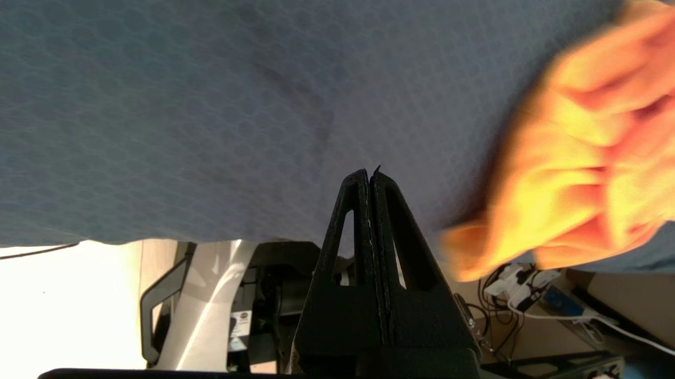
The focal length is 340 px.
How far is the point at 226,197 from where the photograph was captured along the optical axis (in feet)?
0.522

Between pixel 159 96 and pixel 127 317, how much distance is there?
804 mm

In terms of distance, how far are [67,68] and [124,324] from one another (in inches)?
32.21

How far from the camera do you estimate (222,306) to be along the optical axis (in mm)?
558

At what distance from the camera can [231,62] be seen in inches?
4.77

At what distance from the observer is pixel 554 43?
17.2 centimetres

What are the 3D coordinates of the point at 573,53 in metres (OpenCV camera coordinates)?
(0.122, -0.074, 0.178)

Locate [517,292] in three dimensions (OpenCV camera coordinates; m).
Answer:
(0.634, 0.348, 1.223)

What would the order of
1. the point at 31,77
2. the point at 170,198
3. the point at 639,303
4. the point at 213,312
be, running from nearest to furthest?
the point at 31,77 < the point at 170,198 < the point at 213,312 < the point at 639,303

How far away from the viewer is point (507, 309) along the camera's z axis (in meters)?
1.270

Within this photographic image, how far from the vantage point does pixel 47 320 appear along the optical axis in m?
0.679

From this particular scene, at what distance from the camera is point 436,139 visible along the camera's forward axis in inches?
7.06

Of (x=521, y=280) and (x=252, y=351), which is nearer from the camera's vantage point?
(x=252, y=351)

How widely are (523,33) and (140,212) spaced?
197 millimetres

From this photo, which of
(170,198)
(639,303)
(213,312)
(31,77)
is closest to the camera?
(31,77)

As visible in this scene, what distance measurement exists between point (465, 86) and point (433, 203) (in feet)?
0.228

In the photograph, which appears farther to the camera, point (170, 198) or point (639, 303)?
point (639, 303)

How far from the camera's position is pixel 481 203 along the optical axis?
8.68 inches

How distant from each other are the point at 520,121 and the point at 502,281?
45.26 inches

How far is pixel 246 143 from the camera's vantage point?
140 mm

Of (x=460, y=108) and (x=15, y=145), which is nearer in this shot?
(x=15, y=145)

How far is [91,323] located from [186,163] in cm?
79.2

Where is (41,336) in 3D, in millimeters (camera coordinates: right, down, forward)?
(-600, 283, 688)
